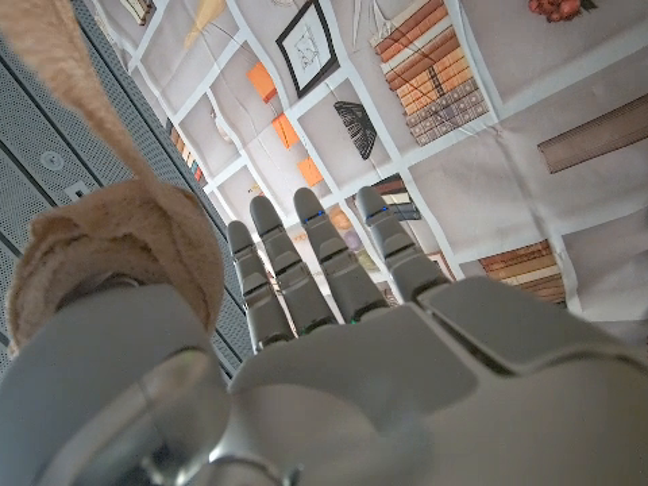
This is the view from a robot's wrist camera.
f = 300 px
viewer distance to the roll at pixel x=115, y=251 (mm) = 66
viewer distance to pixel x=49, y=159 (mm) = 1039
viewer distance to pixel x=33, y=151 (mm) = 1003
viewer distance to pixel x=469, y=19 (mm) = 461
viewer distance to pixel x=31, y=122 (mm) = 1016
